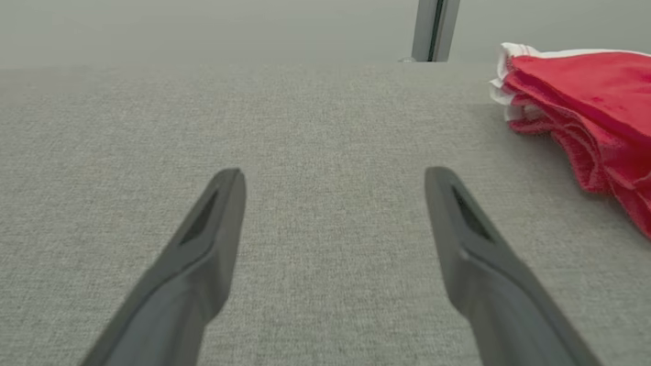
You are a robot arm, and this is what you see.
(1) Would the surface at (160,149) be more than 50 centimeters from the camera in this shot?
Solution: No.
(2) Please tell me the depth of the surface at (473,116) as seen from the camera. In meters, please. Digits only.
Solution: 0.327
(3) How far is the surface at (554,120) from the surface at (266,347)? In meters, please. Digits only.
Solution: 0.204
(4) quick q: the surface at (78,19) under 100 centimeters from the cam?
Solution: Yes.
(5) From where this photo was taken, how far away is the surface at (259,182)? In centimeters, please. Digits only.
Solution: 26.3
